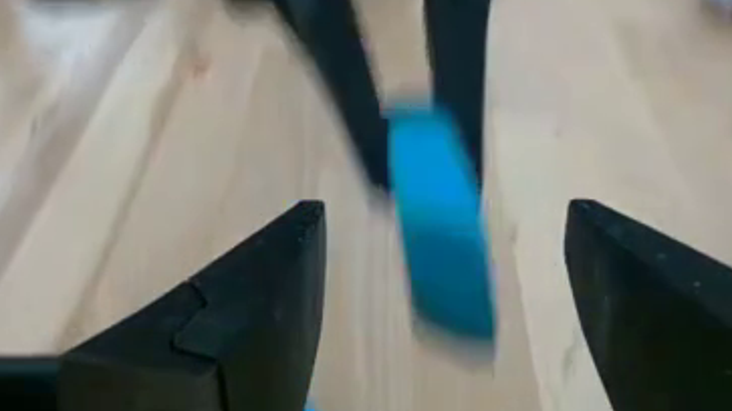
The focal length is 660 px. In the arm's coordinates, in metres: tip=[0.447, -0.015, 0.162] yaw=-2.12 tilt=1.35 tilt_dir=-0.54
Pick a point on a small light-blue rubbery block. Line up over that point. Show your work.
Small light-blue rubbery block: pixel (434, 180)
Where the gripper would land: (445, 227)
Offset right in the image ≈ -0.002 m
Offset up in the image ≈ -0.010 m (measured parallel to the ground, though from here the point appears above the landing spot)
Image right, in the arm's axes = (cos(yaw), sin(yaw)) = (cos(-2.12), sin(-2.12)) = (-0.522, -0.853)
Image up, in the arm's axes = (-sin(yaw), cos(yaw)) = (0.853, -0.522)
Move = offset right · image right + offset up · image up = -0.002 · (-0.522, -0.853) + (-0.010) · (0.853, -0.522) = (-0.007, 0.007) m
Target = tip + move = (0.447, -0.015) + (-0.007, 0.007) = (0.440, -0.008) m
Distance to move = √((-0.007)² + 0.007²) = 0.010 m
Lined up to begin with (within 0.02 m)? 0.010 < 0.02, so yes
